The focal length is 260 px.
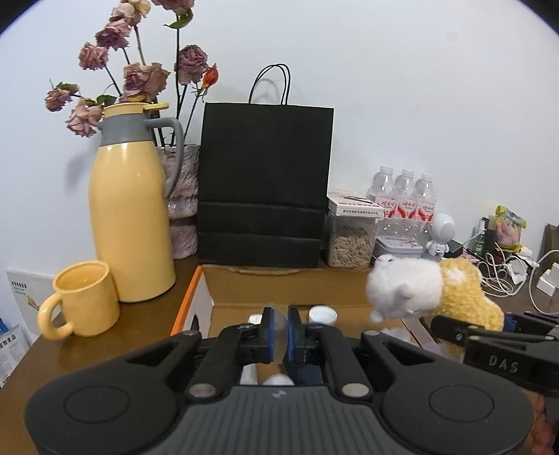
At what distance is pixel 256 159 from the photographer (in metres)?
0.470

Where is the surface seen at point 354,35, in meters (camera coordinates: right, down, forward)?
(0.182, -0.529, 0.447)

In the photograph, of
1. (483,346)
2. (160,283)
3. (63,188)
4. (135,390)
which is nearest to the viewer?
(135,390)

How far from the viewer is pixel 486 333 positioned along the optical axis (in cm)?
12.5

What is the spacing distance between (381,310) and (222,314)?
24.2 centimetres

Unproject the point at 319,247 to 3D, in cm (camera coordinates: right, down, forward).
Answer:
(8.1, -1.0, 52.8)

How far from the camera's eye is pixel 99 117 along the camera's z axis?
32.4cm

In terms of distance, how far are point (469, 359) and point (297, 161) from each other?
1.410 ft

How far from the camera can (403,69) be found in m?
0.481

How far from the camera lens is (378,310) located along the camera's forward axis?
0.681 ft

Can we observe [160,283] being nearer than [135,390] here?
No

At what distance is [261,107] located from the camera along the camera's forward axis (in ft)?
1.437

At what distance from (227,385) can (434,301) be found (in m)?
0.190

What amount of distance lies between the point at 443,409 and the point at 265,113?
50.1cm

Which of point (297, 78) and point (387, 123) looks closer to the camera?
point (297, 78)

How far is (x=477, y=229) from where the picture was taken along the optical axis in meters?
0.663

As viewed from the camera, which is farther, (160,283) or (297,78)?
(297,78)

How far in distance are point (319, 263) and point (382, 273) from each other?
35.6 centimetres

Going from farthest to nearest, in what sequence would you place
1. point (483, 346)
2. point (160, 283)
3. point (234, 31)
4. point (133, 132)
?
point (234, 31) > point (160, 283) > point (133, 132) > point (483, 346)

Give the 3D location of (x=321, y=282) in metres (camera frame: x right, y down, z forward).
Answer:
(0.064, 0.045, 0.388)

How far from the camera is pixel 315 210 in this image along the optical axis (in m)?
0.501

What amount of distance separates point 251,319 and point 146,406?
0.310 m

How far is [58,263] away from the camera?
631mm
